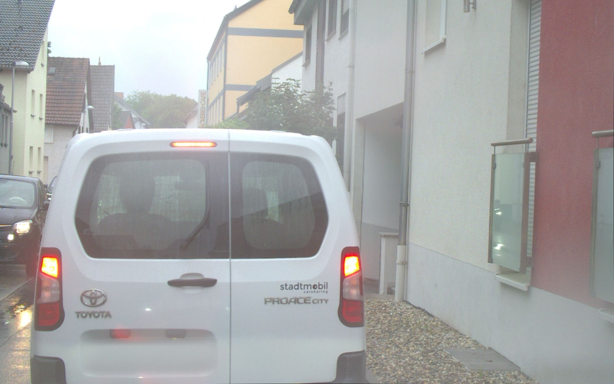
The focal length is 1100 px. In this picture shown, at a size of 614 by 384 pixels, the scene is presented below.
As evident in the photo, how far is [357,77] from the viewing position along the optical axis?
65.3 ft

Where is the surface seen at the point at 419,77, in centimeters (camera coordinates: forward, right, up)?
(1381, 145, 138)

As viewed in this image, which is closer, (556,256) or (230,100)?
(556,256)

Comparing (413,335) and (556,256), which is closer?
(556,256)

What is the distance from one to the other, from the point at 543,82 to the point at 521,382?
8.32 ft

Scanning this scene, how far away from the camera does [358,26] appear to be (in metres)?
19.8

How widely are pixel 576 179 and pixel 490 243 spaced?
8.05 ft

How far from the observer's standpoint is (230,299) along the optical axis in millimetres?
5455

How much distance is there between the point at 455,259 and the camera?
11563mm

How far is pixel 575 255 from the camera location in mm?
7725

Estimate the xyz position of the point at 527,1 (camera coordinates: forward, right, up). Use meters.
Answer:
(9.33, 1.90, 1.58)

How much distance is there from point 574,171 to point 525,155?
158 cm

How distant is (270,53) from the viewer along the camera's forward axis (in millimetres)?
54253

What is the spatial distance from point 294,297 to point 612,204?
8.09 feet

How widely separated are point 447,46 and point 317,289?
810cm

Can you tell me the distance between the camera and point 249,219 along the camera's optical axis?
5.58 metres

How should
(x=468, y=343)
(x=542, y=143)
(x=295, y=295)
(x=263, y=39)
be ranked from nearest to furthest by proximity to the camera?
(x=295, y=295), (x=542, y=143), (x=468, y=343), (x=263, y=39)

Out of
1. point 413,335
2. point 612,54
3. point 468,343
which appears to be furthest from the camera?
point 413,335

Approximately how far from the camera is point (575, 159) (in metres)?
7.77

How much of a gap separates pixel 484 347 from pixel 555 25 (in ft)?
10.4

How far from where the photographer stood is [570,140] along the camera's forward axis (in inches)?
312

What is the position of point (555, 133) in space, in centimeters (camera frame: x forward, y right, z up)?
(825, 189, 41)

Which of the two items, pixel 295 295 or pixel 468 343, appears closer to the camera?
pixel 295 295
